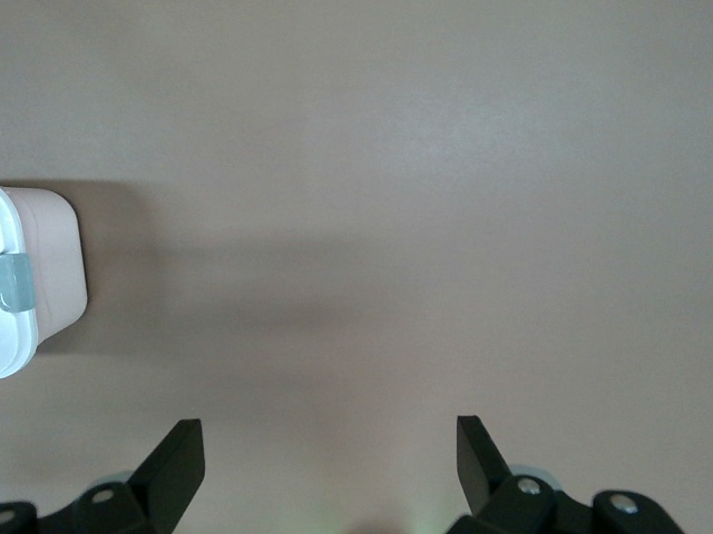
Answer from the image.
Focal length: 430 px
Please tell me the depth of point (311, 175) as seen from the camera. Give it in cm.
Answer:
58.0 centimeters
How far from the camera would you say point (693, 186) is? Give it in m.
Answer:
0.556 meters
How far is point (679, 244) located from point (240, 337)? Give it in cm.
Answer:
62.2 centimeters
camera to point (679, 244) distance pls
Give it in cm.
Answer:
57.3 centimeters
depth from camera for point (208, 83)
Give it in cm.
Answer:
56.2 centimeters
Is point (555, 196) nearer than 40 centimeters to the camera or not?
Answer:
no
